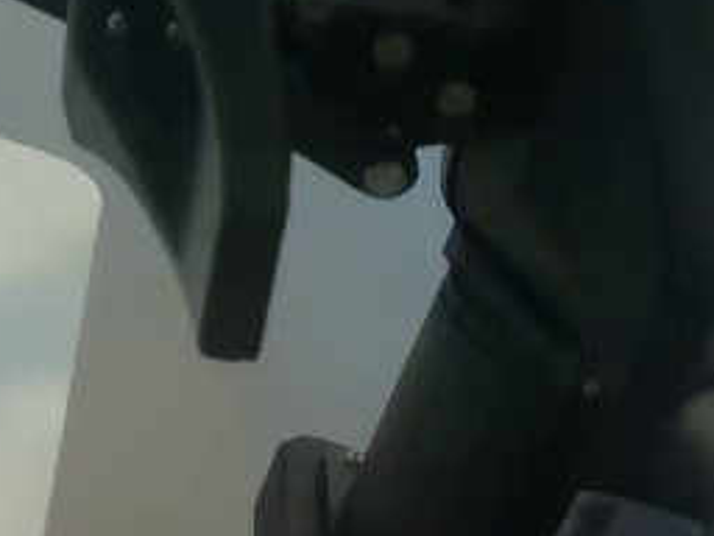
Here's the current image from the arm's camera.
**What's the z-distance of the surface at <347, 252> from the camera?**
Somewhere near 53.0 in.

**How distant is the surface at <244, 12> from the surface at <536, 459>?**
Close to 9.0 in.

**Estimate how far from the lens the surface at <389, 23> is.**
Looks like 8.8 in.

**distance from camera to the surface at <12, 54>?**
49.0 in or so.

